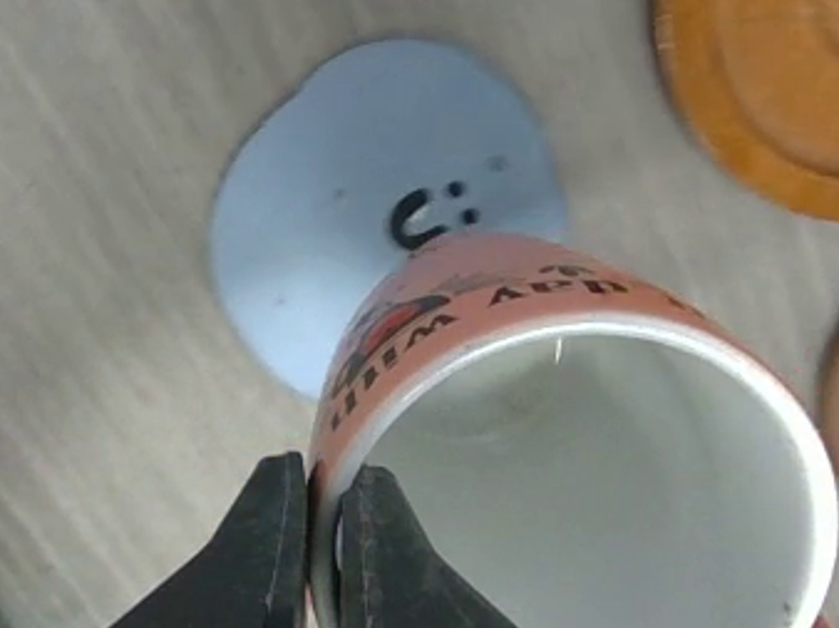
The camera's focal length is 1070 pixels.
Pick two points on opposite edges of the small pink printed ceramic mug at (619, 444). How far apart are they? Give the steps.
True span: about 6.3 cm
Edges: (314, 436), (825, 451)
Span in the image = sqrt((825 - 314)^2 + (451 - 436)^2) = 511 px
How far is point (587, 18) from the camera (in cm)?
23.6
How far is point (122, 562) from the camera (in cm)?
28.7
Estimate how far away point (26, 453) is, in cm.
27.1
